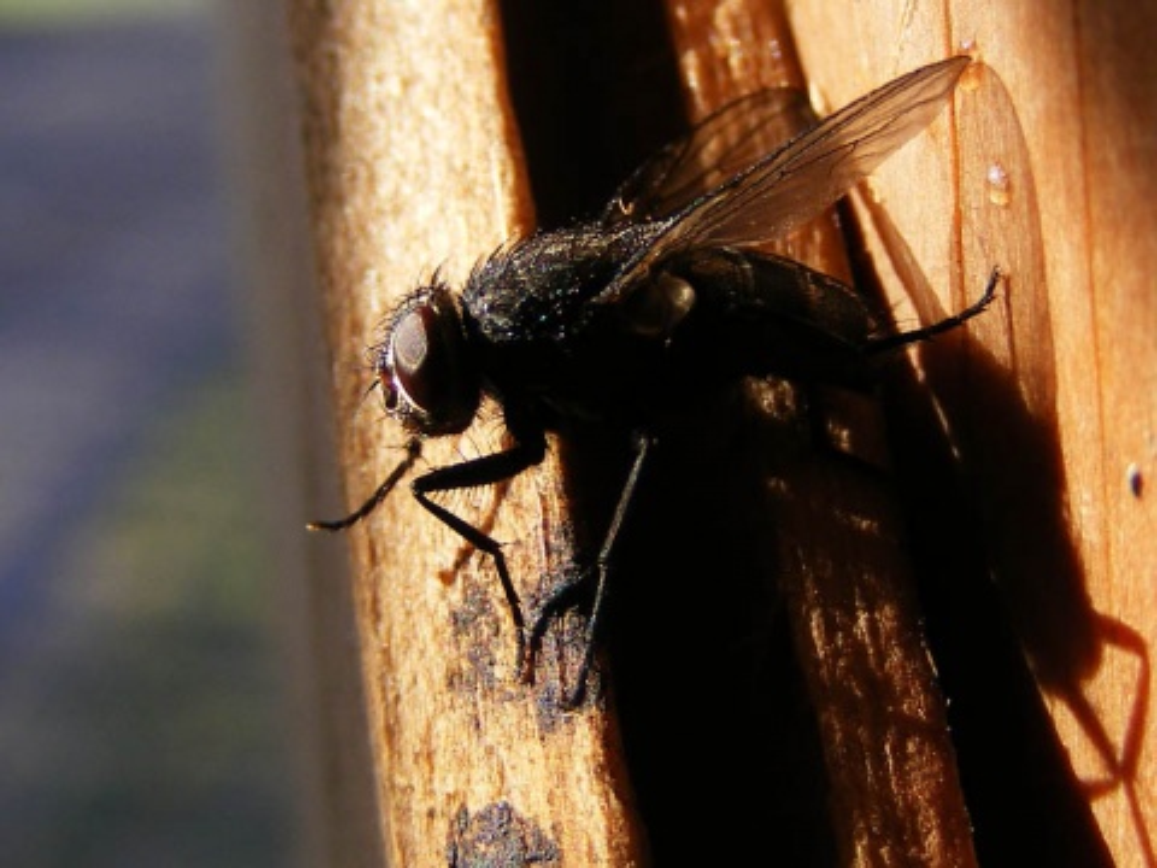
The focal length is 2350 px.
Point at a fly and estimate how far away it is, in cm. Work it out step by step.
Location: (649, 309)
Edge pixels: (312, 526), (967, 63)
Apparent size = √((967 - 312)² + (526 - 63)²) = 802 px
Real size ≈ 1.3 cm
Depth = focal length · real size / apparent size = 2350 · 1.3 / 802 = 3.8 cm
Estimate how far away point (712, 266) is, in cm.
3.9
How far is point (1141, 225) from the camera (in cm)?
3.0
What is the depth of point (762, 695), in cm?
3.4
